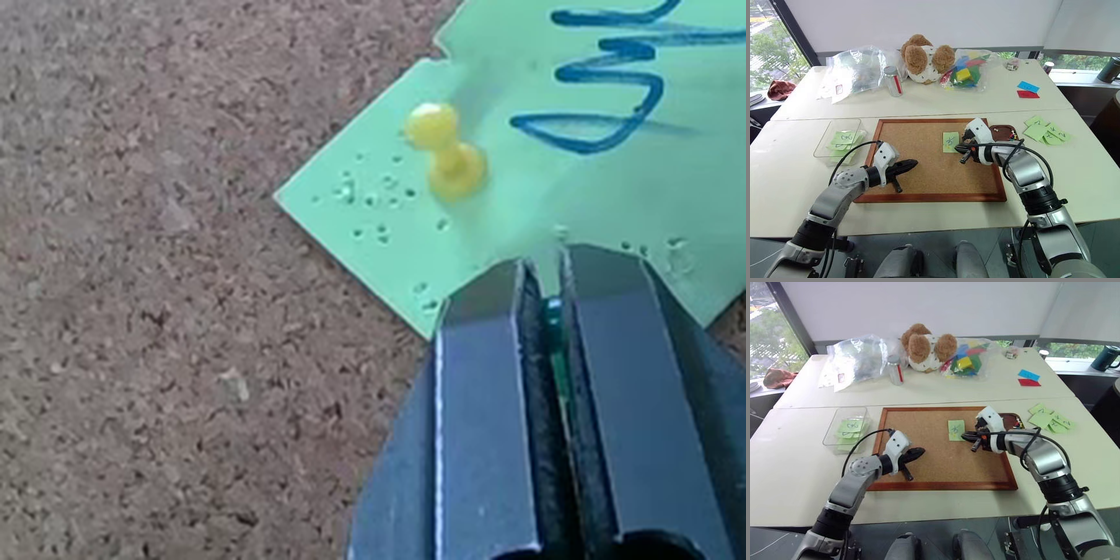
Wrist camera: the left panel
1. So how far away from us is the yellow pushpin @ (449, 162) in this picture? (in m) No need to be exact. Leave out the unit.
0.13
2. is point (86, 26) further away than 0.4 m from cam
No.
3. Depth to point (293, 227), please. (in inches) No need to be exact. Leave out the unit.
5
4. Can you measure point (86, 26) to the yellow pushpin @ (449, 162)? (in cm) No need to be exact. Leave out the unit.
6
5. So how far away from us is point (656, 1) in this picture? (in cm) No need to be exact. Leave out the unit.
13
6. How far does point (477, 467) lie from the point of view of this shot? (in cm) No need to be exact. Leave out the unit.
7
